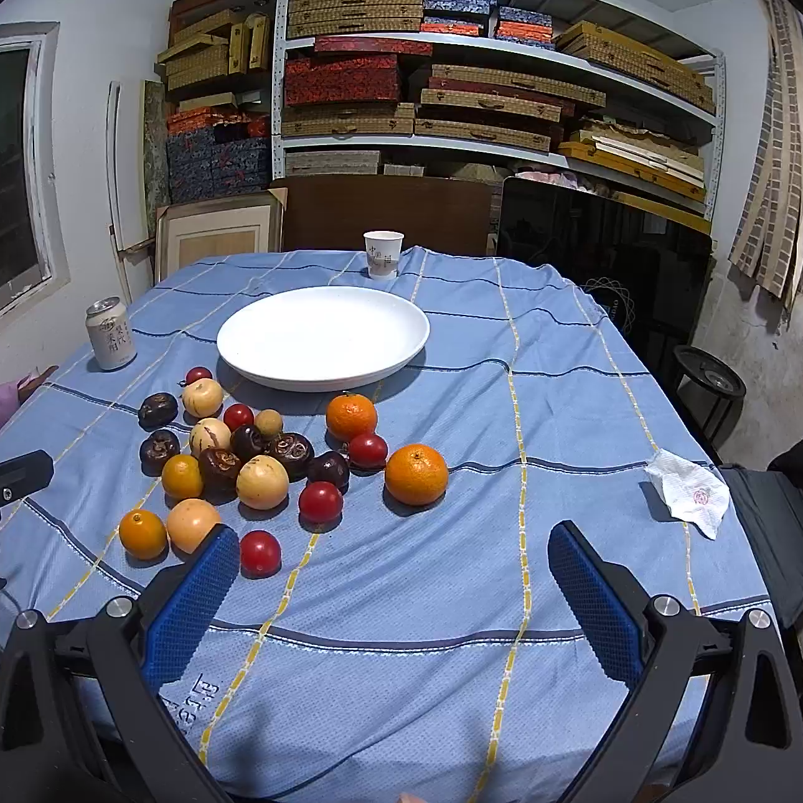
If the picture loses rows of pixels from its bottom, does the white paper cup outlast the red tomato at column 319, row 503?
Answer:
yes
Flicking between left and right images of a stereo camera here, which would appear to jump less: the large orange mandarin at column 416, row 475 or the white paper cup?
Answer:
the white paper cup
If you moved straight from the lens to each object at the same pace, which trip, to the white paper cup or the large orange mandarin at column 416, row 475, would be quicker?
Answer:
the large orange mandarin
If paint floods the photo upward from the bottom, does the white paper cup stay clear of it longer than the red tomato at column 319, row 503?
Answer:
yes
